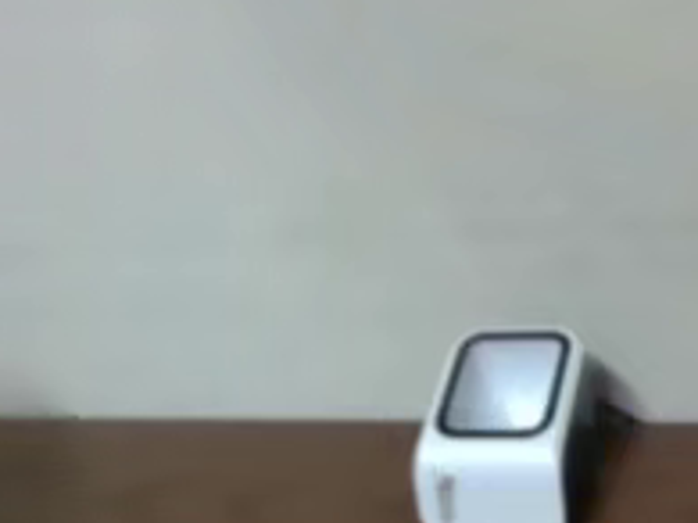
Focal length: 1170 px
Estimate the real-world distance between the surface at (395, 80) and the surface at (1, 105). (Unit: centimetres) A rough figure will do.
29

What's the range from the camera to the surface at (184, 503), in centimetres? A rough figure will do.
81

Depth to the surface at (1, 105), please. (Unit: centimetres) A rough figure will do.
88

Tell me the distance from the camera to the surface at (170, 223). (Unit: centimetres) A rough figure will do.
86

